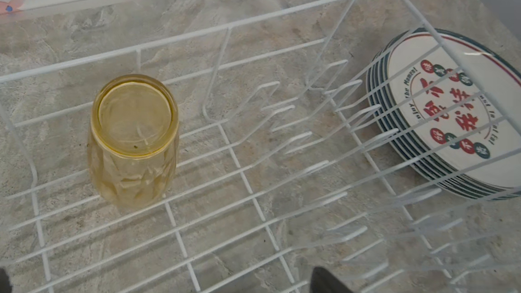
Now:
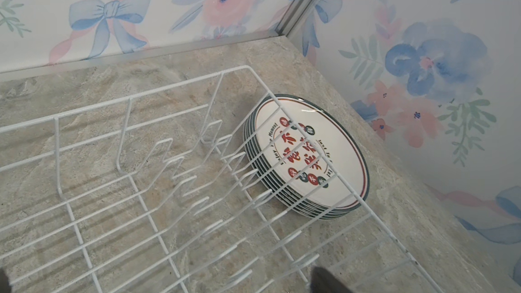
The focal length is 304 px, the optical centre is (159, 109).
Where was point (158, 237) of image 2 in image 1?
[253, 200]
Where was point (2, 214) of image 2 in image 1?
[80, 155]
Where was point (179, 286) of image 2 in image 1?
[277, 260]
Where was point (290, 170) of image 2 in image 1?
[433, 131]
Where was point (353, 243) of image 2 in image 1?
[517, 234]
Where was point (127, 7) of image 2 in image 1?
out of view
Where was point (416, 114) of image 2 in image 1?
out of view
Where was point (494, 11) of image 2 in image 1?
out of view
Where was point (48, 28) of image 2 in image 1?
out of view
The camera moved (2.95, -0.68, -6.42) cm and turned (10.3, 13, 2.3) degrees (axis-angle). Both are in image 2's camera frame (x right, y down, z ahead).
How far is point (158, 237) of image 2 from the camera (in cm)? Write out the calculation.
Same point in image 1: (253, 200)
Lens distortion: small, but non-square pixels can throw off triangulation
Estimated depth ~ 37.2 cm
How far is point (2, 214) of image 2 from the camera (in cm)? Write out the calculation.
Same point in image 1: (80, 155)
Lens distortion: small, but non-square pixels can throw off triangulation
Estimated depth ~ 33.8 cm
